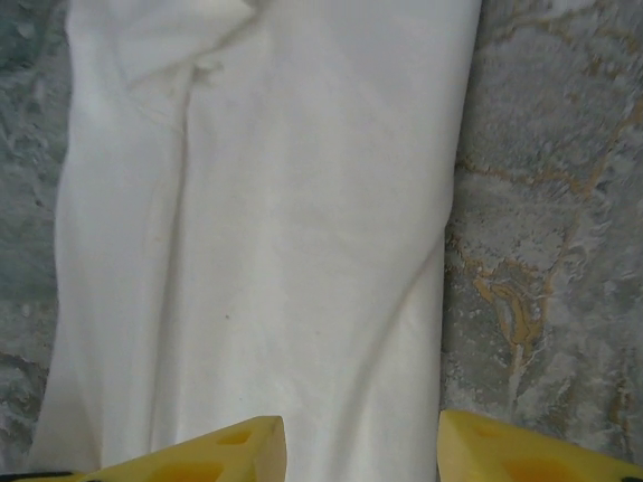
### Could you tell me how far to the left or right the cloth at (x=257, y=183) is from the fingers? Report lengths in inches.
Should be 2.0 inches left.

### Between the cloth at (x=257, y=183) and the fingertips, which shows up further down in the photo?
The fingertips are further down in the photo.

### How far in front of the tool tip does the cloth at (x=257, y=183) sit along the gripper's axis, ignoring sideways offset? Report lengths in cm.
14.4 centimeters in the pointing direction.

